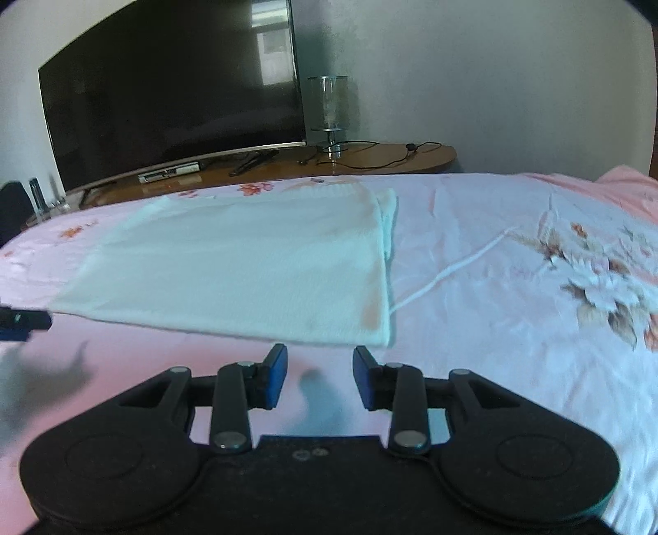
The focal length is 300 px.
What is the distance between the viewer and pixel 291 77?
75.3 cm

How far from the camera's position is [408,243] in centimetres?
29.9

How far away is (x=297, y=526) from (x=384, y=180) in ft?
1.569

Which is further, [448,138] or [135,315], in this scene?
[448,138]

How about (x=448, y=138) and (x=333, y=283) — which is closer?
(x=333, y=283)

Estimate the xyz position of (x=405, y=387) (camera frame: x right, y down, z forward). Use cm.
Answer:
(2.4, 3.1, 8.2)

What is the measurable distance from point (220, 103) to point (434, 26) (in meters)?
0.807

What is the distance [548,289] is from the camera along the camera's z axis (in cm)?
21.9

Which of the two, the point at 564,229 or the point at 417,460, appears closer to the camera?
the point at 417,460

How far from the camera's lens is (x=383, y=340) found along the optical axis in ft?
0.641

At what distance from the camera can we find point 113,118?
837mm

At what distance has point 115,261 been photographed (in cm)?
32.0

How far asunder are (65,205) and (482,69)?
1.884 meters

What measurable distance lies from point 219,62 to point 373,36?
0.544 metres

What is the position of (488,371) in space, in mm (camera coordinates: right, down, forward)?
(104, 57, 167)

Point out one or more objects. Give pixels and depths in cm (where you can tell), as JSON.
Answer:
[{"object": "glass lamp", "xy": [331, 111]}, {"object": "pink floral bedsheet", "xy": [514, 255], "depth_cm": 26.6}, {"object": "wooden TV stand", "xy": [370, 159], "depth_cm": 87.6}, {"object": "large dark television", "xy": [173, 95], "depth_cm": 79.6}]

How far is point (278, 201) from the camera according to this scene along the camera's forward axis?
0.409 metres

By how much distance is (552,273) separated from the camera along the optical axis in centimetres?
23.5
